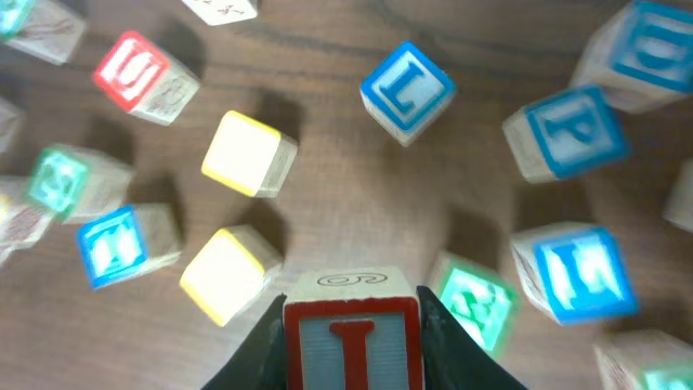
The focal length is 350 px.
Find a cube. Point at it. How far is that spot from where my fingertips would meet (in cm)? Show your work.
Where the fingertips would meet: pixel (342, 322), depth ~ 9.5 cm
Cube: pixel (407, 90), depth ~ 15.1 cm
Forward = object depth - fingertip depth = 15.1 - 9.5 = 5.6 cm
Right of the fingertips ~ 2.8 cm
Down from the fingertips ~ -7.9 cm
Straight-line distance = sqrt(forward**2 + right**2 + down**2) = sqrt(5.6**2 + 2.8**2 + (-7.9)**2) = 10.1 cm
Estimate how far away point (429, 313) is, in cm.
7.7
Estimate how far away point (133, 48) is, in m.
0.17
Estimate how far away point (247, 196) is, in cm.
19.2
